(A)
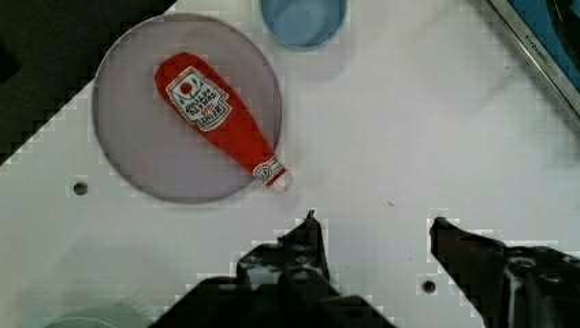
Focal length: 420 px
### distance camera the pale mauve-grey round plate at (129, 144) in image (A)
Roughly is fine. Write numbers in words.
fifty-two centimetres

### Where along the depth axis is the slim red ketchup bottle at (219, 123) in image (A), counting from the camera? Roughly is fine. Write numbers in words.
fifty-one centimetres

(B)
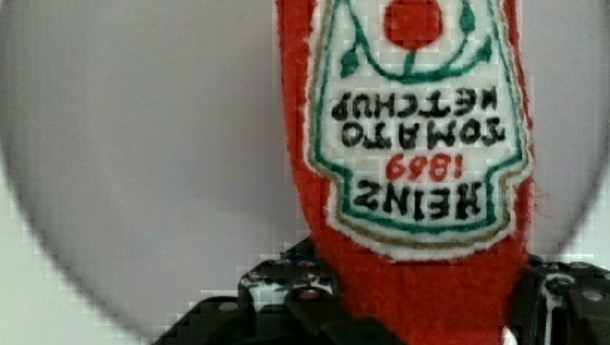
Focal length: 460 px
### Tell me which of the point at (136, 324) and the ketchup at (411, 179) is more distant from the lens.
the point at (136, 324)

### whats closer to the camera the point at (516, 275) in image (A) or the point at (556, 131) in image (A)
the point at (516, 275) in image (A)

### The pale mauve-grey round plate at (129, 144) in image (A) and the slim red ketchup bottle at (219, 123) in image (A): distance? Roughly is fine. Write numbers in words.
twelve centimetres

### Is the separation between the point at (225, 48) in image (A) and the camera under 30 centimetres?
nope

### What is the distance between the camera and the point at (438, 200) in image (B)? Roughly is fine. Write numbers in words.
thirteen centimetres

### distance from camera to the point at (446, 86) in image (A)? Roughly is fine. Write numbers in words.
fifty-seven centimetres

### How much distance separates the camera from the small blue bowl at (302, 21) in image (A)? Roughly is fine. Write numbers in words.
fifty-five centimetres

